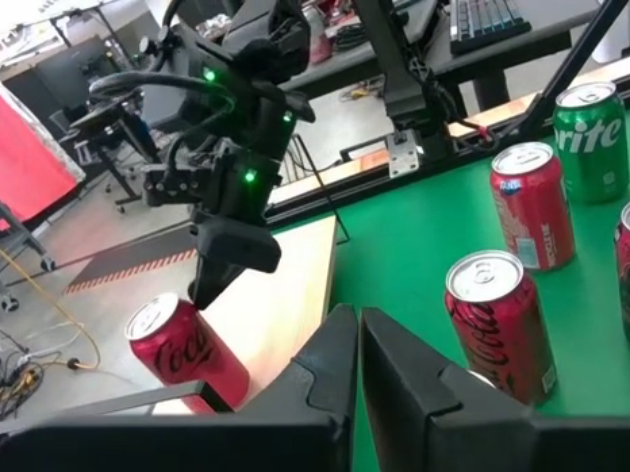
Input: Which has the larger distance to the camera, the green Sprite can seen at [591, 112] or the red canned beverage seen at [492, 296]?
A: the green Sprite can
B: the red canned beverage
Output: A
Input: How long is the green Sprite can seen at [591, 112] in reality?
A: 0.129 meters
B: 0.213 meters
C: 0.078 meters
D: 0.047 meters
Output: A
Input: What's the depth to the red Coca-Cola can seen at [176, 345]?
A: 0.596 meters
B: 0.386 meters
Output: B
